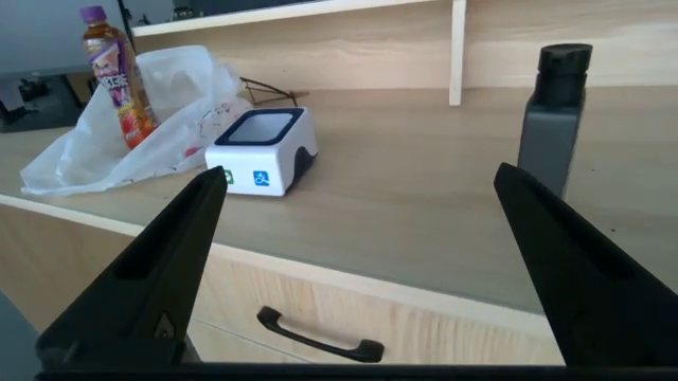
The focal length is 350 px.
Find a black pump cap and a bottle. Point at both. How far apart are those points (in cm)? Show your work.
Black pump cap: pixel (564, 57), depth: about 24.5 cm
Bottle: pixel (107, 42), depth: about 52.9 cm
Difference in the image plane: about 52.8 cm
Depth difference = 52.9 - 24.5 = 28.4 cm
Total distance = sqrt(difference in the image plane^2 + depth difference^2) = sqrt(52.8^2 + 28.4^2) = 60.0 cm
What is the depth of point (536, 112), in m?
0.26
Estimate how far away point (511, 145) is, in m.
0.43
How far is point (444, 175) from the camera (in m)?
0.39
